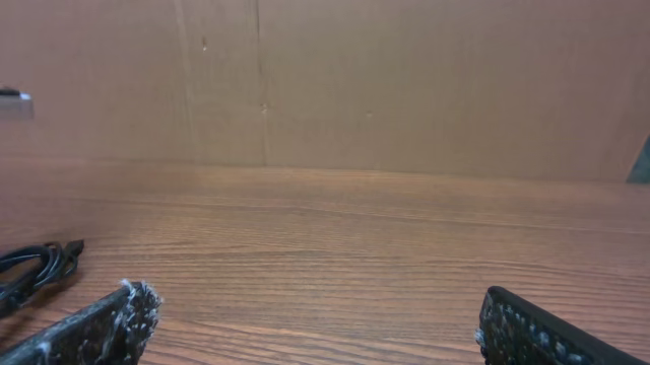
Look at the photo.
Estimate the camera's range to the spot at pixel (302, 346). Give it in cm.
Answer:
roughly 28.9 centimeters
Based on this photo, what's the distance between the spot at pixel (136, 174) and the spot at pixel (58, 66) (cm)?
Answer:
roughly 25.4 centimeters
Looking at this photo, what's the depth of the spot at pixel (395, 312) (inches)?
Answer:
roughly 12.7 inches
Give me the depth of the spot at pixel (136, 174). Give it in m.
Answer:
roughly 0.610 meters
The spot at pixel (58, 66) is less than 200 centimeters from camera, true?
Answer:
yes
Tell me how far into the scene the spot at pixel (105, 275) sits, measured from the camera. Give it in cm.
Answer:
roughly 36.7 centimeters
